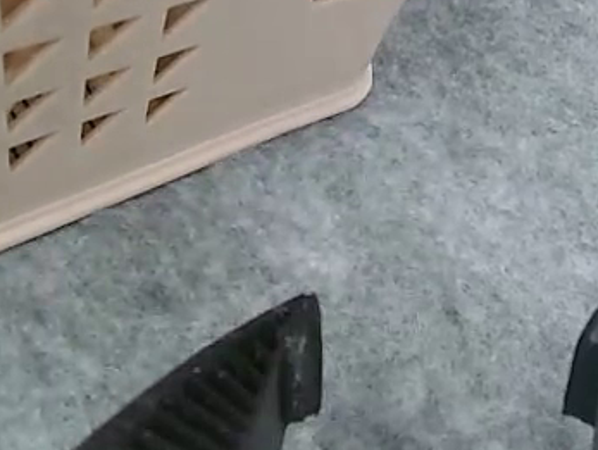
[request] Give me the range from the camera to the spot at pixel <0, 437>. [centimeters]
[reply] 17.7 centimeters
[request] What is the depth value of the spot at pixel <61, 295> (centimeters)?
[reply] 19.2 centimeters
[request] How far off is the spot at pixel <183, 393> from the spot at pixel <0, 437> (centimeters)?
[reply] 9.1 centimeters
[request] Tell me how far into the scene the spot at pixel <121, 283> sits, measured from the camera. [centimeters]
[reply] 19.6 centimeters
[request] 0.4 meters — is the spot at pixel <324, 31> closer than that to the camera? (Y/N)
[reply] Y
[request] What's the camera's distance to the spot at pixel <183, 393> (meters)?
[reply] 0.104 meters
